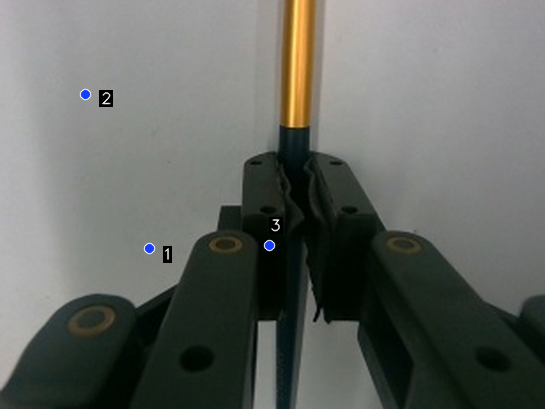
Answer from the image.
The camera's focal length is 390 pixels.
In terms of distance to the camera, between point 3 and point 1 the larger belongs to point 1.
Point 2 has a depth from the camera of 9.8 centimeters.
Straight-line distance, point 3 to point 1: 5.2 centimeters.
